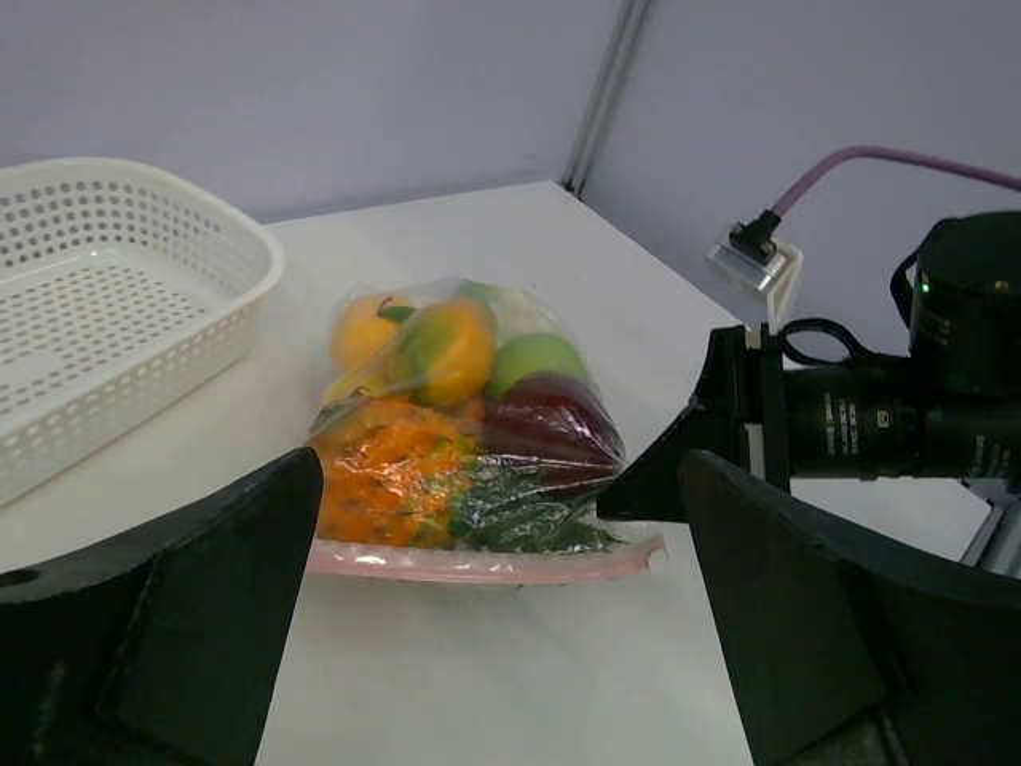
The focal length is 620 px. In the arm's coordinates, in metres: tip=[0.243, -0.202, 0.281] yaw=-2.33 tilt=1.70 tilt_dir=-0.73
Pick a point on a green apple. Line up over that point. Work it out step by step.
Green apple: pixel (535, 359)
Spot straight below the gripper: below the picture
Error right in the picture: about 0.051 m
Error up in the picture: about 0.225 m
Picture right, in the arm's axes = (cos(yaw), sin(yaw)) = (cos(-2.33), sin(-2.33)) = (-0.688, -0.725)
Picture up, in the arm's axes = (-sin(yaw), cos(yaw)) = (0.725, -0.688)
Move = error right * picture right + error up * picture up = 0.051 * (-0.688, -0.725) + 0.225 * (0.725, -0.688) = (0.128, -0.192) m
Target = tip + move = (0.243, -0.202) + (0.128, -0.192) = (0.371, -0.394) m
Length of the move = sqrt(0.128^2 + (-0.192)^2) = 0.231 m
Lined up before the move (within 0.02 m)? 0.231 >= 0.02, so no
